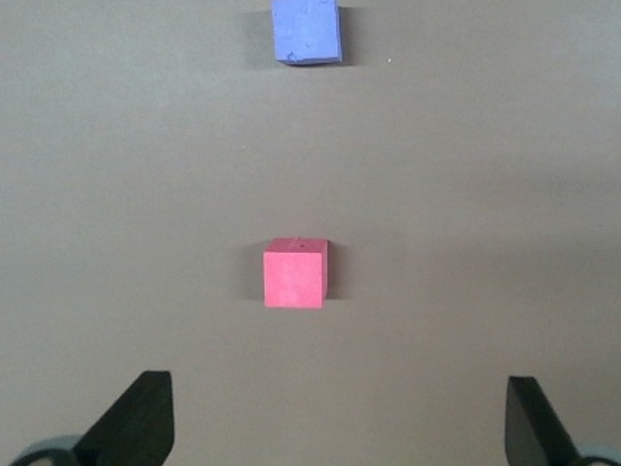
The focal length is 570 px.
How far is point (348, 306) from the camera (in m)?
0.644
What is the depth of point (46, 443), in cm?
67.2
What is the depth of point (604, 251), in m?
0.632
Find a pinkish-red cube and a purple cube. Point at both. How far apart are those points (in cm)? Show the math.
Pinkish-red cube: at (295, 272), depth: about 57.8 cm
Purple cube: at (309, 32), depth: about 54.1 cm
Gap in the image plane: about 23.5 cm
Depth gap = 57.8 - 54.1 = 3.7 cm
Total distance = sqrt(gap in the image plane^2 + depth gap^2) = sqrt(23.5^2 + 3.7^2) = 23.8 cm
